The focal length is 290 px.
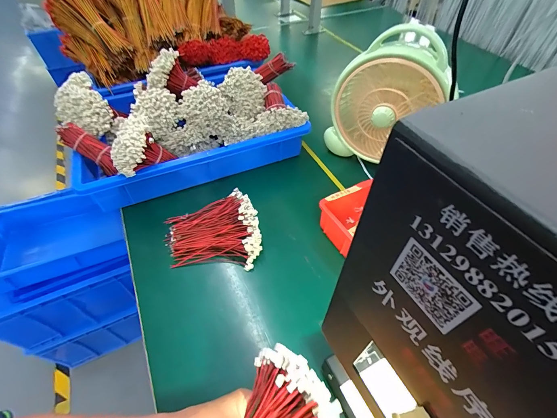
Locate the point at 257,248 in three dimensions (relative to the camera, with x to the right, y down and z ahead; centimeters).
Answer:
(-3.3, 6.3, 46.0)

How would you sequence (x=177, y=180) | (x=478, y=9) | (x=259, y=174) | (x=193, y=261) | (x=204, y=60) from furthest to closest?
(x=478, y=9) → (x=204, y=60) → (x=259, y=174) → (x=177, y=180) → (x=193, y=261)

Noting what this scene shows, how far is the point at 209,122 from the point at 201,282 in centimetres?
29.4

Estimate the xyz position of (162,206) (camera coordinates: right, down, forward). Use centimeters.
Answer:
(-21.7, -0.5, 53.9)

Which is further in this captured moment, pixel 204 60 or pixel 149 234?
pixel 204 60

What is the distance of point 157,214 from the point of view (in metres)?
0.522

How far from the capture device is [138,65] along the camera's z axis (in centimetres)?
68.8

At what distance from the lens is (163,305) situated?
41.3 centimetres

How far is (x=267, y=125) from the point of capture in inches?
22.35

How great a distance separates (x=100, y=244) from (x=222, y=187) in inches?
16.48

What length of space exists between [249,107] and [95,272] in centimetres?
61.9

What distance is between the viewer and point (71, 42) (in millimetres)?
680

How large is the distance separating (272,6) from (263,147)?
4.237 ft

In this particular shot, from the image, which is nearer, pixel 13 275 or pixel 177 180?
pixel 177 180

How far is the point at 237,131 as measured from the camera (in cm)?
58.0

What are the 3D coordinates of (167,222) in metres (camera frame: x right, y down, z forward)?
(-0.195, 0.023, 0.504)

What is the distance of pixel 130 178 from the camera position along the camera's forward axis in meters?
0.464

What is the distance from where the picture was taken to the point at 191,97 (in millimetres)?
536

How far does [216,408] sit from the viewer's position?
27.8 centimetres

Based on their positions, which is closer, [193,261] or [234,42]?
[193,261]

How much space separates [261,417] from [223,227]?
10.50 inches

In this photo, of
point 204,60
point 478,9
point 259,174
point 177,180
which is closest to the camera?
point 177,180

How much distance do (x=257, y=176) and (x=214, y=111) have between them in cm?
15.6
